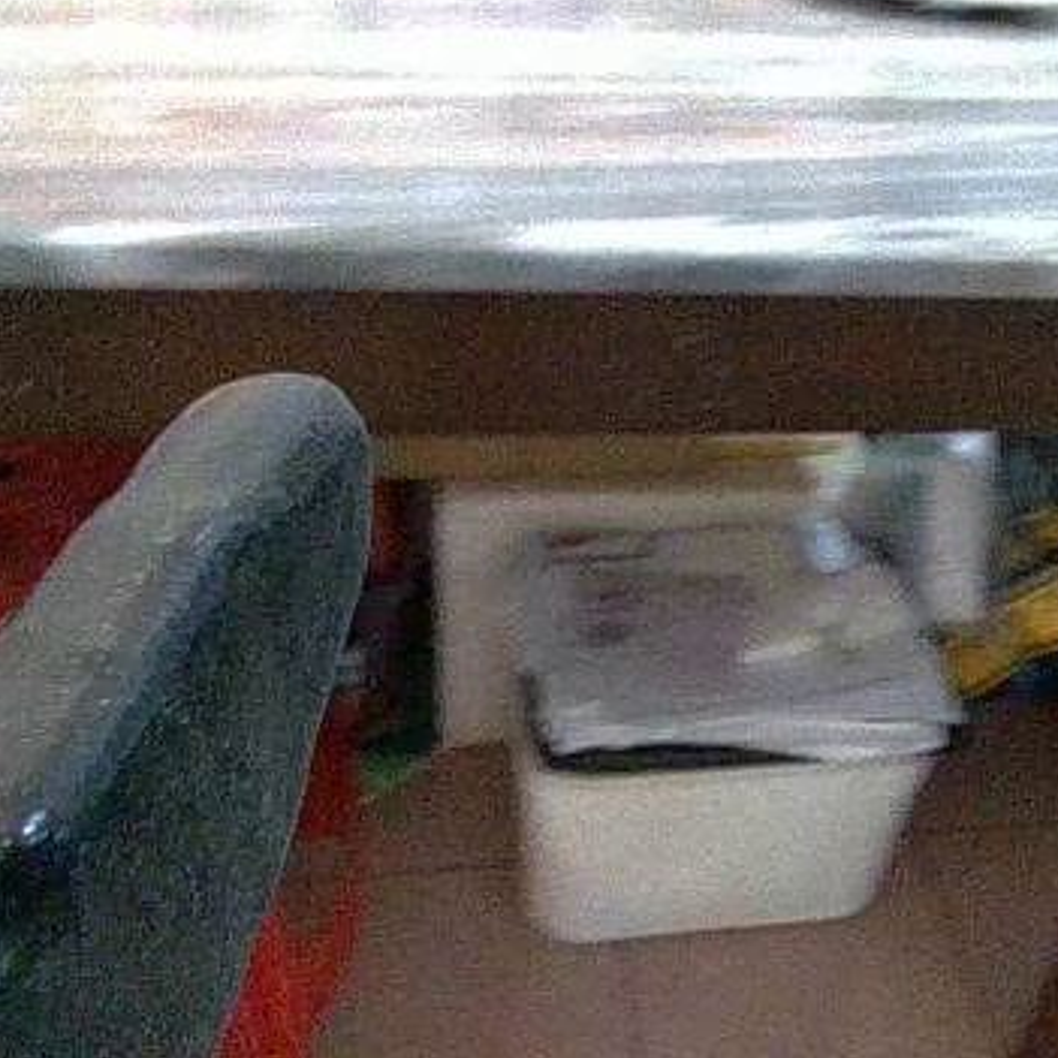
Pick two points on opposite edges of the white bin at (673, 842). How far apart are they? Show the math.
True span: about 29.6 cm
Edge pixels: (523, 835), (891, 854)
Span in pixels = sqrt((891 - 523)^2 + (854 - 835)^2) = 368 px
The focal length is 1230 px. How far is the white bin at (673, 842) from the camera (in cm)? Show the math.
Distance = focal length * true span / span in pixels = 1230 * 29.6 / 368 = 98.9 cm
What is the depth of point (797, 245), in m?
0.433
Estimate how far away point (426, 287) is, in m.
0.403
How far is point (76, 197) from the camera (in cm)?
41.1
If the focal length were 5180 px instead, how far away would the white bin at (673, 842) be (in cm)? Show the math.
Distance = focal length * true span / span in pixels = 5180 * 29.6 / 368 = 416.7 cm
